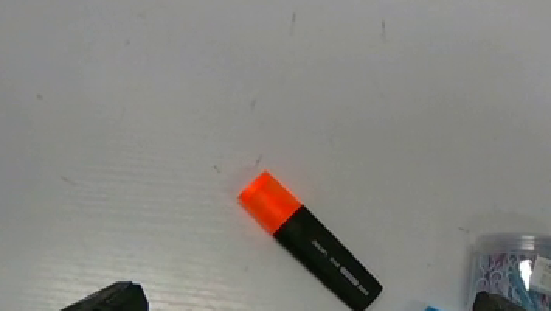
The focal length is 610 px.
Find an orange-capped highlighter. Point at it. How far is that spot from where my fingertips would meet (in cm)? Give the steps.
Where the fingertips would meet: at (304, 302), depth ~ 14.9 cm
Orange-capped highlighter: at (278, 212), depth ~ 36.8 cm
Forward = object depth - fingertip depth = 36.8 - 14.9 = 21.9 cm
Right of the fingertips ~ -2.4 cm
Down from the fingertips ~ -3.0 cm
Total distance = sqrt(forward**2 + right**2 + down**2) = sqrt(21.9**2 + (-2.4)**2 + (-3.0)**2) = 22.2 cm
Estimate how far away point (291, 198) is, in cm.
37.3
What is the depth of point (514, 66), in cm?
43.7
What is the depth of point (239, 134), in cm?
39.0
